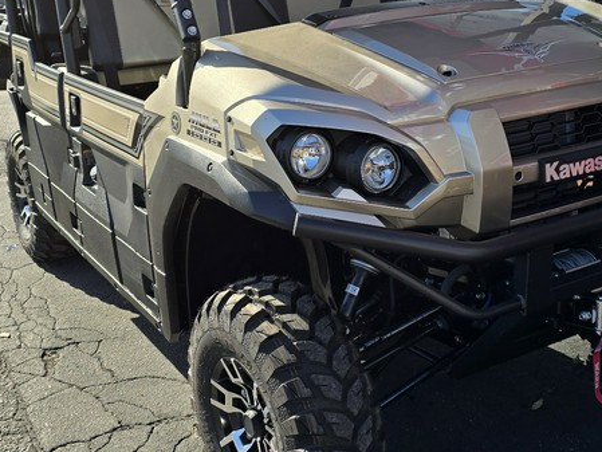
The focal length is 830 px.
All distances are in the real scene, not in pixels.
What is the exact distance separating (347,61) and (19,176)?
3078 mm

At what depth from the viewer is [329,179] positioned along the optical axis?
7.27 ft

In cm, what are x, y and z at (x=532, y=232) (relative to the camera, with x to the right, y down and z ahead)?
(60, 2, 215)

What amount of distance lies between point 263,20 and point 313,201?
186 cm

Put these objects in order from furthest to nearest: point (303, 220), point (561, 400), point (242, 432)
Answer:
point (561, 400)
point (242, 432)
point (303, 220)

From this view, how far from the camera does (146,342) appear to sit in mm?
3963

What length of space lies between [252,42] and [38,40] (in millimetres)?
1755

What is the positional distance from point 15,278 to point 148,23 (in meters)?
1.87

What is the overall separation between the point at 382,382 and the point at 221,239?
1.12 meters

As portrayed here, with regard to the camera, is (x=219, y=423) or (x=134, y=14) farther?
(x=134, y=14)

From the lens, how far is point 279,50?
2472 millimetres

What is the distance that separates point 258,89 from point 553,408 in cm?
193

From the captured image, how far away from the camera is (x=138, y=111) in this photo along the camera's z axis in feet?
9.19

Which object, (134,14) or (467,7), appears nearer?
(467,7)

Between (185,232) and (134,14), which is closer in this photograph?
(185,232)

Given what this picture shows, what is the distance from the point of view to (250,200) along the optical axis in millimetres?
2175

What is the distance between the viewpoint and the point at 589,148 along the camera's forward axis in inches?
93.1

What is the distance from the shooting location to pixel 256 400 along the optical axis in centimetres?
256

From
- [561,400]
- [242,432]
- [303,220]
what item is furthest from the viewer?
[561,400]

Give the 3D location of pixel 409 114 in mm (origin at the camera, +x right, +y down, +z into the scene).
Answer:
(284, -291, 2152)

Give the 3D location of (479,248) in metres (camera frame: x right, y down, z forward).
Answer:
(0.44, 0.05, 2.08)

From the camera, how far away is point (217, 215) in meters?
2.83

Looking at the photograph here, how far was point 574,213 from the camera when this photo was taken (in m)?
2.37
